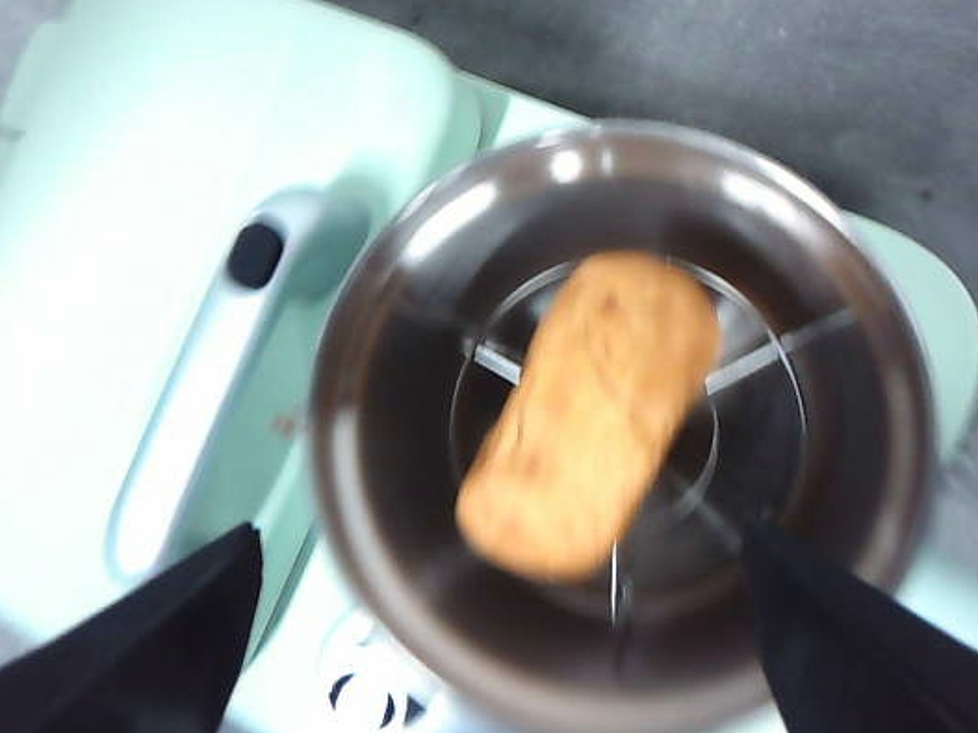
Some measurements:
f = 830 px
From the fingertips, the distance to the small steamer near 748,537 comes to 1.4 in.
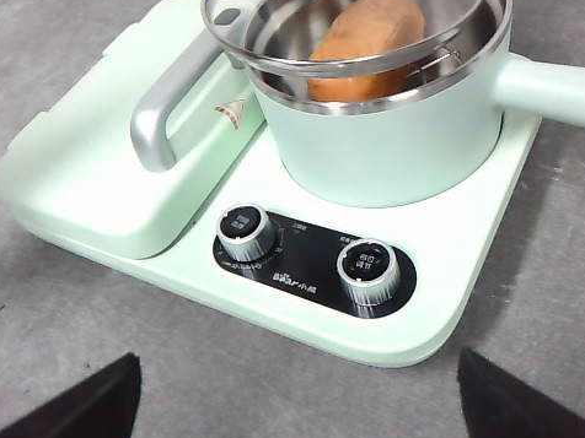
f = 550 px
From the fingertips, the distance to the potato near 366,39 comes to 9.6 in.
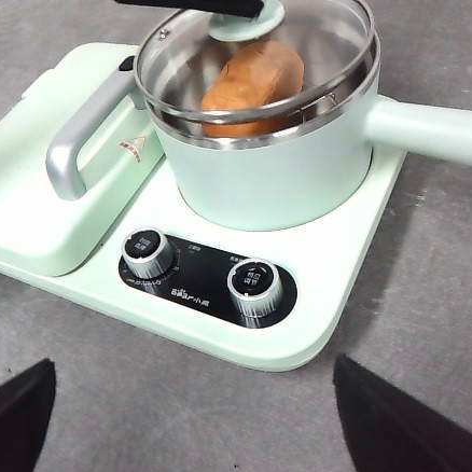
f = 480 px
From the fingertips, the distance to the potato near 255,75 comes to 9.8 in.
